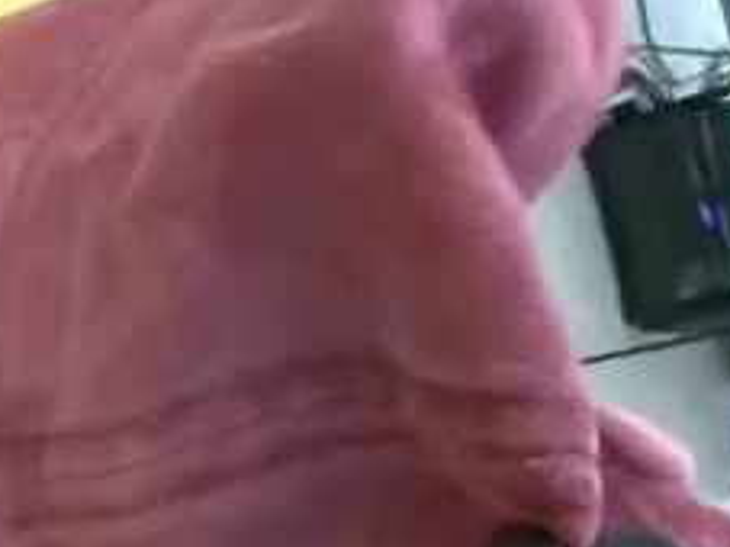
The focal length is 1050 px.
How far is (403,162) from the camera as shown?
12.1cm

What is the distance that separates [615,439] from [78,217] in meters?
0.08

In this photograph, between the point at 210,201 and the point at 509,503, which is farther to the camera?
the point at 210,201

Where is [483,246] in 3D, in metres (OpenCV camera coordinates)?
(0.013, -0.003, 0.116)

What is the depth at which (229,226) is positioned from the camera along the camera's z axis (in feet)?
0.44

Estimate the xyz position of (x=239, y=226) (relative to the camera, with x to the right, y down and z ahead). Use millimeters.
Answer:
(-15, -6, 135)

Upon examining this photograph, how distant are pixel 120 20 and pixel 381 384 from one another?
72mm

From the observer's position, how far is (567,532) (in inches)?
4.04

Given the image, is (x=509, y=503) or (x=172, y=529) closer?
(x=509, y=503)

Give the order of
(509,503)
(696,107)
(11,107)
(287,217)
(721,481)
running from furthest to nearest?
(721,481), (696,107), (11,107), (287,217), (509,503)

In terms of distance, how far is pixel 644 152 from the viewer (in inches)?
86.67

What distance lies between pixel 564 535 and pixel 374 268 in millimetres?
40

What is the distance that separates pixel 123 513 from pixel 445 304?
0.180 ft

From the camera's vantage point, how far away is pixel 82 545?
0.14 meters

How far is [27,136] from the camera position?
160 mm

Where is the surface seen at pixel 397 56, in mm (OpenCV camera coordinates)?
(4, -24, 121)

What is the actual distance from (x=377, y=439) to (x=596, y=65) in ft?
0.19

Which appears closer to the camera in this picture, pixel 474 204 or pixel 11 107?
pixel 474 204

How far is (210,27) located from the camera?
14.8 centimetres

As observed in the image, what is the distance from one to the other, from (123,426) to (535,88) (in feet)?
0.23

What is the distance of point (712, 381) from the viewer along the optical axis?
2.44 m

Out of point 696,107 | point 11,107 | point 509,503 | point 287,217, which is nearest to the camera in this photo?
point 509,503

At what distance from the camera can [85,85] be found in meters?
0.16
